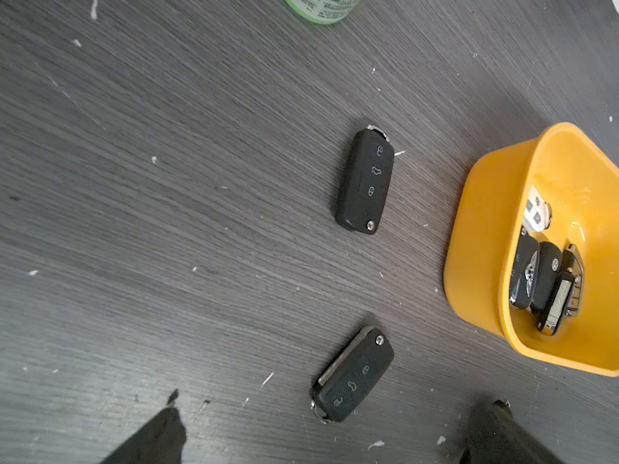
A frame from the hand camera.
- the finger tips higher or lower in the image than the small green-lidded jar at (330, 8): Lower.
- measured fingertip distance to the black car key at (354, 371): 0.12 metres.
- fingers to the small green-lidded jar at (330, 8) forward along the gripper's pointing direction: 0.16 metres.
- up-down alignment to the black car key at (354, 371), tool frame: 0.07 metres down.
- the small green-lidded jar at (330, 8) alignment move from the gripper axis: 0.00 metres right; 0.13 metres up.
